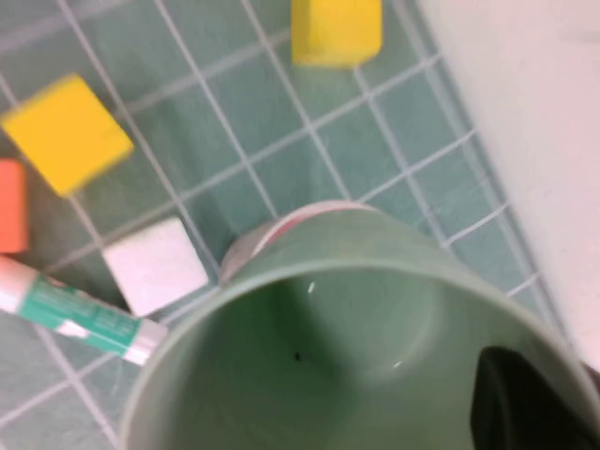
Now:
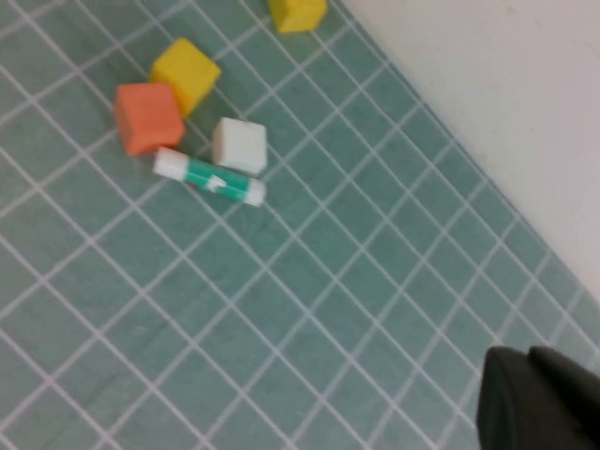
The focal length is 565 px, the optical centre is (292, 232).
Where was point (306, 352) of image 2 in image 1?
out of view
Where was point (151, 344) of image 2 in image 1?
out of view
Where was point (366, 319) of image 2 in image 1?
out of view
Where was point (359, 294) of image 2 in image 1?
out of view
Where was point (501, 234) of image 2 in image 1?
hidden
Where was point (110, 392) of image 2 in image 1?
out of view
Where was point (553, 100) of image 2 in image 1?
out of view
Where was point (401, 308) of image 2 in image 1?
out of view
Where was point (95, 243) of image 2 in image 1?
out of view
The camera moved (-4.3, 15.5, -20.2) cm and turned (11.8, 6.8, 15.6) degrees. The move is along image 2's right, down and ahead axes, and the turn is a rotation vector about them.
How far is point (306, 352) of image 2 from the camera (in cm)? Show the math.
Match in image 1: out of view, so can't triangulate
Estimated depth ≈ 45.2 cm
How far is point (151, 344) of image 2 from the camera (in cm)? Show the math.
Match in image 1: out of view, so can't triangulate
Estimated depth ≈ 40.5 cm
